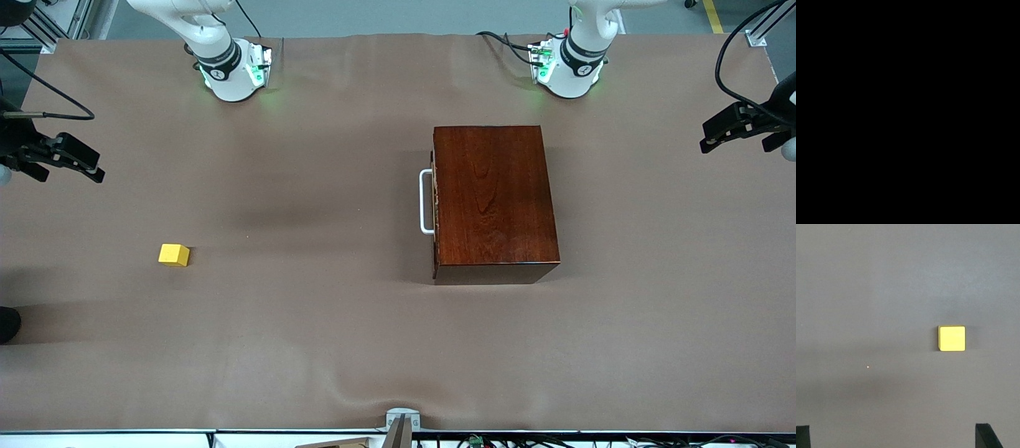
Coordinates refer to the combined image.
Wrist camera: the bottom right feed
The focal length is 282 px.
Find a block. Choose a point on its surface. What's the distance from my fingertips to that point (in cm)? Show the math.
Where the fingertips would meet: pixel (893, 429), depth ≈ 16.4 cm
Block: pixel (952, 338), depth ≈ 56.1 cm
Forward = object depth − fingertip depth = 56.1 − 16.4 = 39.7 cm
Right of the fingertips ≈ 9.2 cm
Down from the fingertips ≈ -3.8 cm
Straight-line distance = √(forward² + right² + down²) = √(39.7² + 9.2² + (-3.8)²) = 40.9 cm
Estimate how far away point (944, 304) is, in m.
0.605
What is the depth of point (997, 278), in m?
0.598
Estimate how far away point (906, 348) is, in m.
0.613
